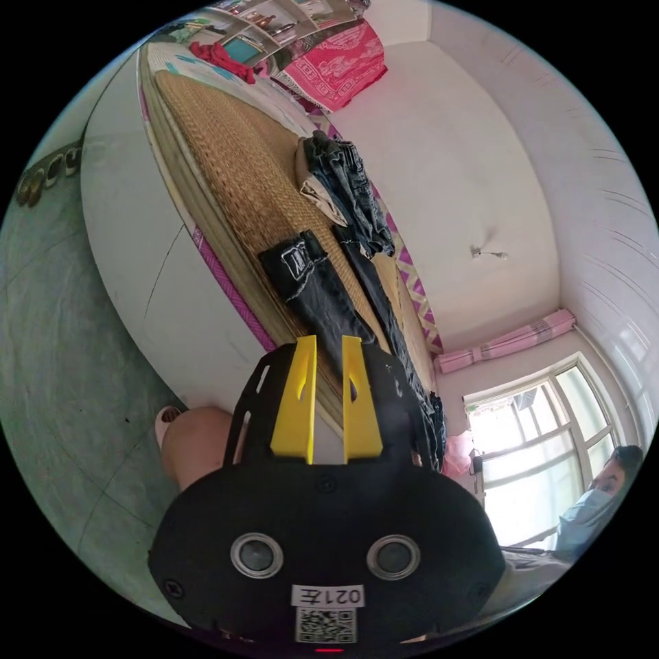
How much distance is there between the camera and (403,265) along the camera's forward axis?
2451 mm

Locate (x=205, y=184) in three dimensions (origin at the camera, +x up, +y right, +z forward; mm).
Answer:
(183, -154, 159)

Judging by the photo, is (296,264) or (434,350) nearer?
(296,264)

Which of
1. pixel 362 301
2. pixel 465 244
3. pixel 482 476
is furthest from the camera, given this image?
pixel 465 244

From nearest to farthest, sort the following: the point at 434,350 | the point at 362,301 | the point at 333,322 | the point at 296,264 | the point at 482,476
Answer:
the point at 296,264 → the point at 333,322 → the point at 362,301 → the point at 482,476 → the point at 434,350

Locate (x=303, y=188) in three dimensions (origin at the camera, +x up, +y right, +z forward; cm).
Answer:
(37.5, -7.6, 40.8)

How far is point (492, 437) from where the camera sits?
171.1cm

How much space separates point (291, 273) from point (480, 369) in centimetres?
315.4

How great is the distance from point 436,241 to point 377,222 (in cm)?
215.2

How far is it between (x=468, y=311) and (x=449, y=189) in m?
1.768

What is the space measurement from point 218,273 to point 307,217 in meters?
0.291

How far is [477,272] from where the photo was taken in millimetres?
2175

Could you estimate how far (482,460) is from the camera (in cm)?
155.9

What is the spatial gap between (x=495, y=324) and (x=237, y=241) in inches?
137.62

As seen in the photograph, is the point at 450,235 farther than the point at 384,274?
Yes

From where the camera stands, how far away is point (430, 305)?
2652 mm

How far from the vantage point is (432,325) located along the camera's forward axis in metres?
2.801

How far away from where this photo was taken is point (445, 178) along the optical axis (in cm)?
165.5

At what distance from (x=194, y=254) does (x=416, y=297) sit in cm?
285.2

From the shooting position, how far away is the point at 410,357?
3.328 feet

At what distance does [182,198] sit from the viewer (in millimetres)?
153

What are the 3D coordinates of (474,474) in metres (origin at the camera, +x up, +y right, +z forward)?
(-1.505, 1.540, 1.434)

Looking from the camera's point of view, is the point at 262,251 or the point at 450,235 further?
the point at 450,235
